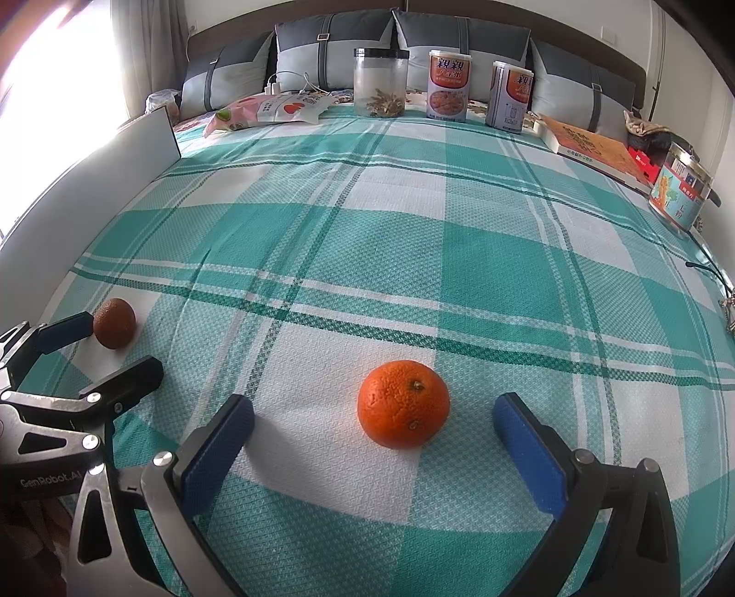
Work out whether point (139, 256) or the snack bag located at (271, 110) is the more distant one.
the snack bag located at (271, 110)
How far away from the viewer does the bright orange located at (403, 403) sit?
0.086 m
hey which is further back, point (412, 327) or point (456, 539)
point (412, 327)
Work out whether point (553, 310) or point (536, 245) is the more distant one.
point (536, 245)
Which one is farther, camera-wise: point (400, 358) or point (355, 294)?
point (355, 294)
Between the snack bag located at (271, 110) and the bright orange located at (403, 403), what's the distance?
0.449 m
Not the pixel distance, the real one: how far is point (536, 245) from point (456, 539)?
0.180 m
